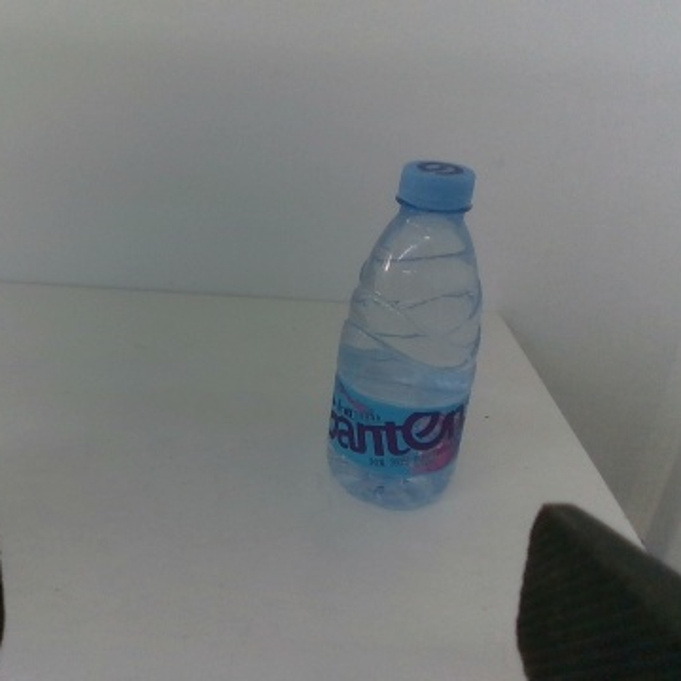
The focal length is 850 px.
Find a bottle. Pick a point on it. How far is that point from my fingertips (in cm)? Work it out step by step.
Where the fingertips would meet: at (265, 566), depth ≈ 11.9 cm
Bottle: at (409, 339), depth ≈ 37.1 cm
Ahead = object depth - fingertip depth = 37.1 - 11.9 = 25.2 cm
Right of the fingertips ≈ 7.7 cm
Down from the fingertips ≈ -3.1 cm
Straight-line distance = sqrt(ahead^2 + right^2 + down^2) = sqrt(25.2^2 + 7.7^2 + (-3.1)^2) = 26.5 cm
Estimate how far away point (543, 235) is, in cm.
60.7
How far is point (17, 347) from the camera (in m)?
0.53
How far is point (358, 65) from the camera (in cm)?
56.1
